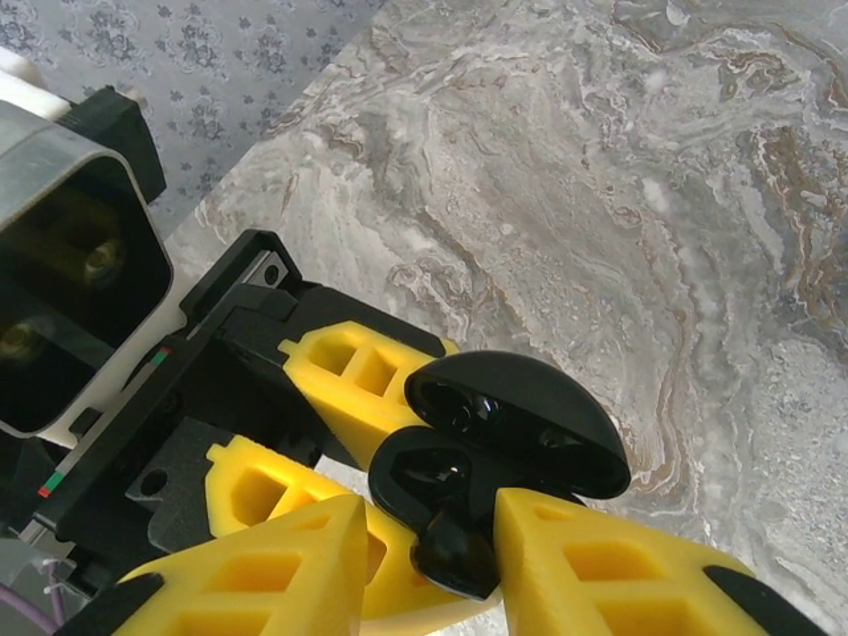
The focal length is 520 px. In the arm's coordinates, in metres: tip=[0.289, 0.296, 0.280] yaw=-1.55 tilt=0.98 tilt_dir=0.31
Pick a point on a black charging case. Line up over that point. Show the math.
Black charging case: pixel (520, 422)
Where the gripper would land: (434, 515)
Error right in the image ~ 0.017 m
Error up in the image ~ 0.016 m
Image right, in the arm's axes = (cos(yaw), sin(yaw)) = (cos(-1.55), sin(-1.55)) = (0.021, -1.000)
Image up, in the arm's axes = (-sin(yaw), cos(yaw)) = (1.000, 0.021)
Move = error right * image right + error up * image up = 0.017 * (0.021, -1.000) + 0.016 * (1.000, 0.021) = (0.016, -0.017) m
Goal = tip + move = (0.289, 0.296) + (0.016, -0.017) = (0.305, 0.279) m
Length of the move = sqrt(0.016**2 + (-0.017)**2) = 0.023 m
Already lined up (within 0.02 m)? 0.023 >= 0.02, so no
